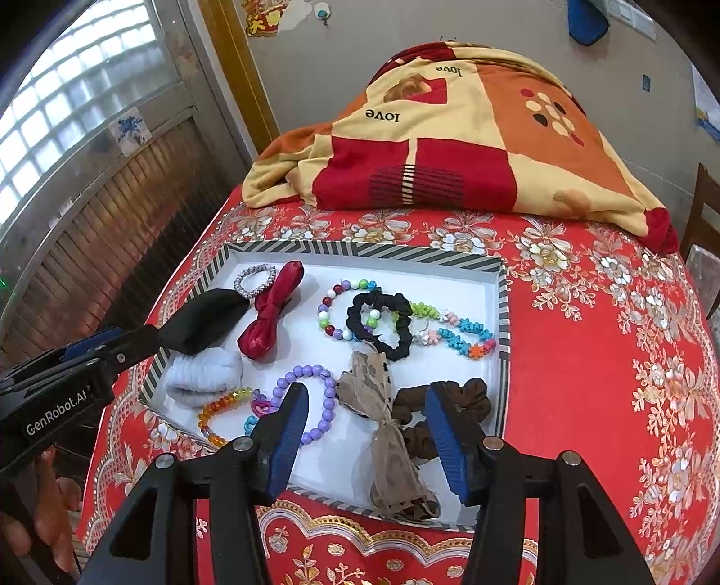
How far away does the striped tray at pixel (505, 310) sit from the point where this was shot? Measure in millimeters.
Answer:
207 millimeters
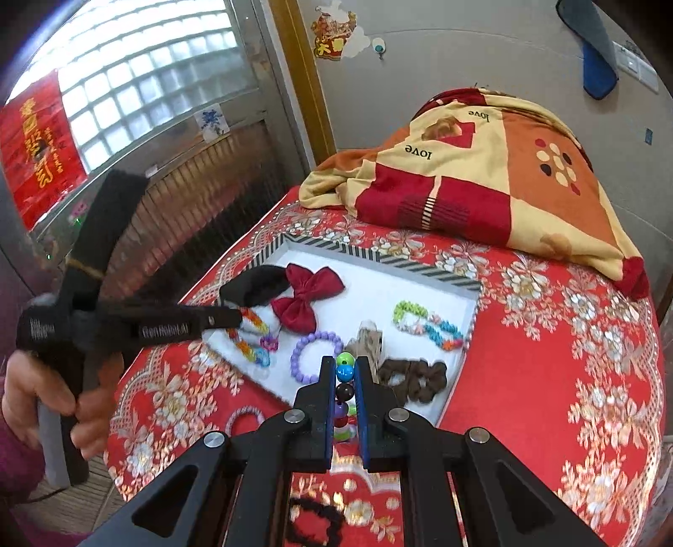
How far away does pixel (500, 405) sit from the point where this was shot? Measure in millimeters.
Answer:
221 millimeters
